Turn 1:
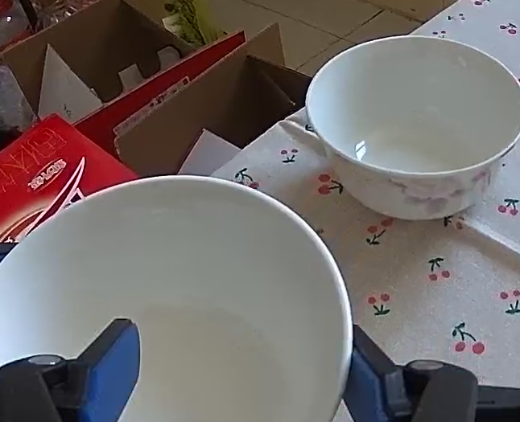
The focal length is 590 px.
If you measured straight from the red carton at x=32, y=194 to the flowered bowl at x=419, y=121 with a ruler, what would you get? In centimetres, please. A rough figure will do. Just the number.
42
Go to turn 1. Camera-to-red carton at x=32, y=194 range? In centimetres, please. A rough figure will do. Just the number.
59
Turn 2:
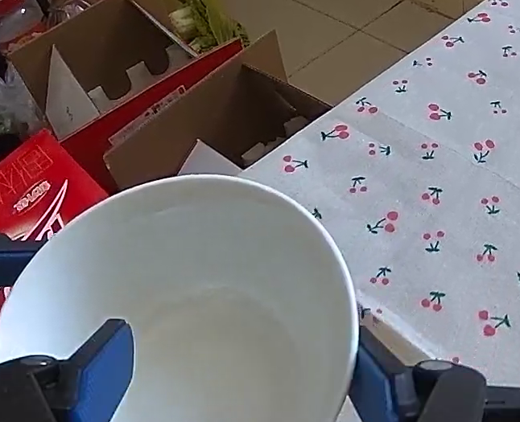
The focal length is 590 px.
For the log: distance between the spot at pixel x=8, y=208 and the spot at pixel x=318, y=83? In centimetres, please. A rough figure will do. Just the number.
85
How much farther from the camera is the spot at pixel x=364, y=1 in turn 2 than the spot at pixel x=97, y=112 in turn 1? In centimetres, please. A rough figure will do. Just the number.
68
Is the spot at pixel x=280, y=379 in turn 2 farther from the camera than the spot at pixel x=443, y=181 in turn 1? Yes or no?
No
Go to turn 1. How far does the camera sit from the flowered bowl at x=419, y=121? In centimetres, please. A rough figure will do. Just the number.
34
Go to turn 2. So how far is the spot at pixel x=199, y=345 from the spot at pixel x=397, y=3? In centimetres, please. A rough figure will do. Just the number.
142
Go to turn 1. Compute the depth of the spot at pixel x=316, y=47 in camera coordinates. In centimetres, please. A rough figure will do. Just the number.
142
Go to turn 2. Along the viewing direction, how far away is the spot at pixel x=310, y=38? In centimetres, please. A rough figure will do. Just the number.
141
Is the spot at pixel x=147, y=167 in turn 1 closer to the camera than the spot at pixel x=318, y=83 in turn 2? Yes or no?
Yes
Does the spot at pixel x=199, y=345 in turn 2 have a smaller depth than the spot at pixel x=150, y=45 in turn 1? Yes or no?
Yes
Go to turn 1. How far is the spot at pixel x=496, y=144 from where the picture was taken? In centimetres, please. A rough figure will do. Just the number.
29
